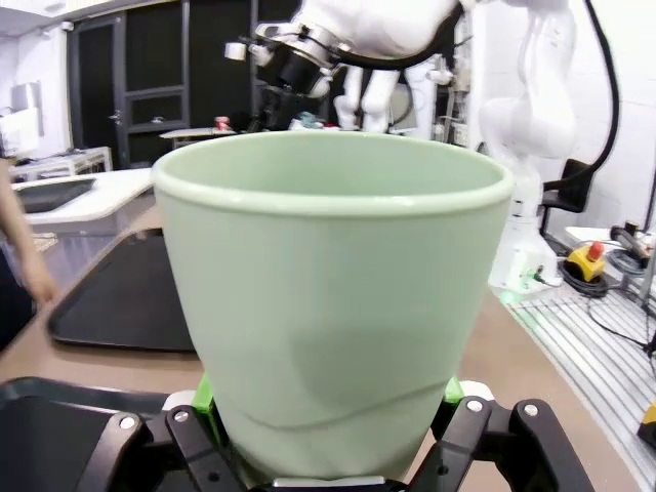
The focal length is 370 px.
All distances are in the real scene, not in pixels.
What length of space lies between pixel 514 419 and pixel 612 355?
647 mm

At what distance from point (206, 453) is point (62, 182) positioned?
4.338 ft

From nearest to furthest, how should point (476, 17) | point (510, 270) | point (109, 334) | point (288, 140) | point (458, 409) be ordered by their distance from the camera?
point (458, 409)
point (288, 140)
point (109, 334)
point (510, 270)
point (476, 17)

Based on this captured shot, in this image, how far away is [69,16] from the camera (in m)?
3.01

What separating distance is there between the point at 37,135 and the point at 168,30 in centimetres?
203.5

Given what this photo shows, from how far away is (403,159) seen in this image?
0.11 m

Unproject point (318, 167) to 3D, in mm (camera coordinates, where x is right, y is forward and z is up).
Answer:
(-3, 123, 29)

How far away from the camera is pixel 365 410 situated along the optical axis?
0.07 metres

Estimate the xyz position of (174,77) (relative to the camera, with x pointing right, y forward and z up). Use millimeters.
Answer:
(-1881, 3955, 2155)

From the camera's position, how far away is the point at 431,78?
2.63 m

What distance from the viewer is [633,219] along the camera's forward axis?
2.01 meters

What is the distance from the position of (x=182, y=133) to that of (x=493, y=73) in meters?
3.62

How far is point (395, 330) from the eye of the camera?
0.06 meters

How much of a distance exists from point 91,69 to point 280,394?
5368 millimetres

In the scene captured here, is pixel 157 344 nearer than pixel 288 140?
No

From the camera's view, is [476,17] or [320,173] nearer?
[320,173]

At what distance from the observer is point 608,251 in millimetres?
788

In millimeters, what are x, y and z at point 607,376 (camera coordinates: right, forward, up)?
(464, 465, -206)

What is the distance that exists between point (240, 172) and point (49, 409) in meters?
0.30

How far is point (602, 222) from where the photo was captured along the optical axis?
7.673 ft

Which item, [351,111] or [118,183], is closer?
[118,183]

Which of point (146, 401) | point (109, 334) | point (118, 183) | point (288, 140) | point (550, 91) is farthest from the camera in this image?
point (118, 183)

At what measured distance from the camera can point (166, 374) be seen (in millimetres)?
302
